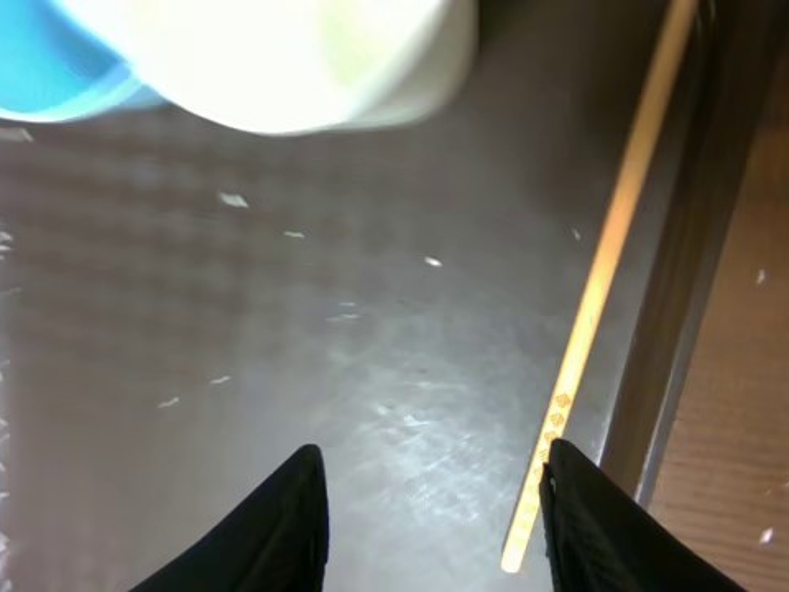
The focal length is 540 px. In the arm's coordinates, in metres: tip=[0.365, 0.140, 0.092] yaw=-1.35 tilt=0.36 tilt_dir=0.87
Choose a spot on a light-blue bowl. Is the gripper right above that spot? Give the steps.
Light-blue bowl: pixel (0, 55)
Going straight down, the gripper lands at: (488, 353)
Gap right in the picture ≈ -0.160 m
Gap up in the picture ≈ 0.101 m
Picture right, in the arm's axes = (cos(yaw), sin(yaw)) = (cos(-1.35), sin(-1.35)) = (0.219, -0.976)
Picture up, in the arm's axes = (-sin(yaw), cos(yaw)) = (0.976, 0.219)
Move = gap right * picture right + gap up * picture up = -0.160 * (0.219, -0.976) + 0.101 * (0.976, 0.219) = (0.064, 0.178) m
Target = tip + move = (0.365, 0.140) + (0.064, 0.178) = (0.429, 0.318) m
Length of the move = sqrt(0.064^2 + 0.178^2) = 0.189 m
Lined up (within 0.02 m)? 0.189 >= 0.02, so no
